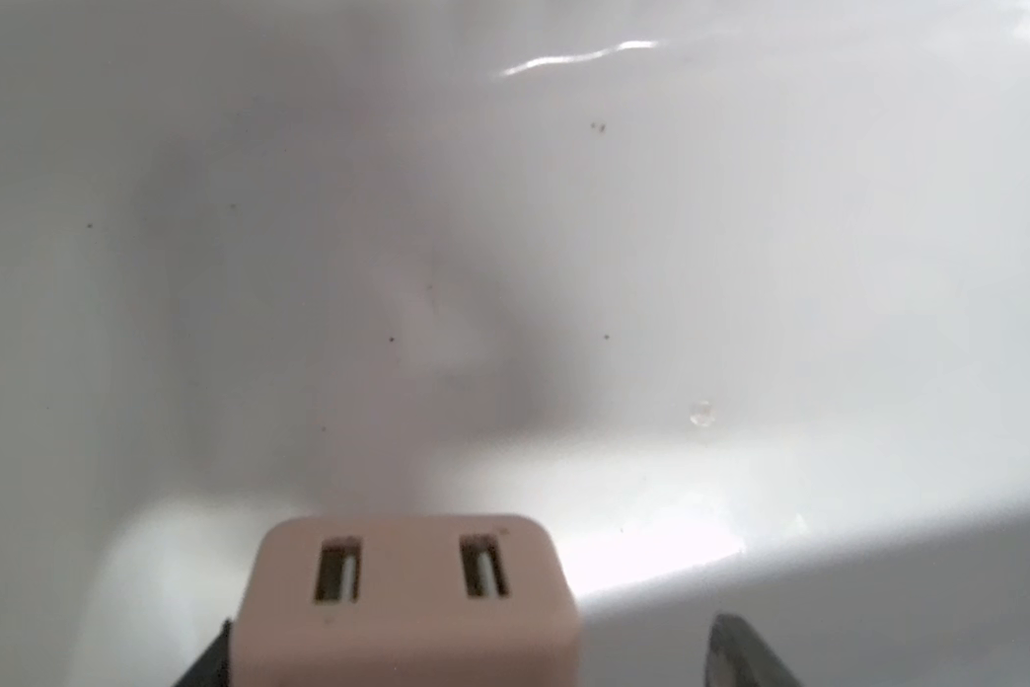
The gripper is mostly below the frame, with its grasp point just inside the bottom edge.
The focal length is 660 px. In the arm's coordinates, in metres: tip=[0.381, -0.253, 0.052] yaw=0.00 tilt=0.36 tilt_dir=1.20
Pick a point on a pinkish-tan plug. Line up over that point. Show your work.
Pinkish-tan plug: at (407, 632)
Spot straight below the gripper: (446, 560)
Gap right in the picture: about -0.010 m
Gap up in the picture: about 0.022 m, ignoring height (the point only appears below the landing spot because of the viewpoint)
Picture right, in the arm's axes = (cos(yaw), sin(yaw)) = (cos(0.00), sin(0.00)) = (1.000, 0.000)
Picture up, in the arm's axes = (-sin(yaw), cos(yaw)) = (0.000, 1.000)
Move = gap right * picture right + gap up * picture up = -0.010 * (1.000, 0.000) + 0.022 * (0.000, 1.000) = (-0.010, 0.022) m
Target = tip + move = (0.381, -0.253) + (-0.010, 0.022) = (0.371, -0.231) m
Length of the move = sqrt((-0.010)^2 + 0.022^2) = 0.024 m
Lined up to begin with (within 0.02 m)? 0.024 >= 0.02, so no
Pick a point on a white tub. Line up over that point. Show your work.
White tub: at (743, 151)
Spot straight below the gripper: (446, 560)
Gap right in the picture: about 0.053 m
Gap up in the picture: about 0.072 m
Picture right, in the arm's axes = (cos(yaw), sin(yaw)) = (cos(0.00), sin(0.00)) = (1.000, 0.000)
Picture up, in the arm's axes = (-sin(yaw), cos(yaw)) = (0.000, 1.000)
Move = gap right * picture right + gap up * picture up = 0.053 * (1.000, 0.000) + 0.072 * (0.000, 1.000) = (0.053, 0.072) m
Target = tip + move = (0.381, -0.253) + (0.053, 0.072) = (0.434, -0.181) m
Length of the move = sqrt(0.053^2 + 0.072^2) = 0.089 m
Lined up to begin with (within 0.02 m)? 0.089 >= 0.02, so no
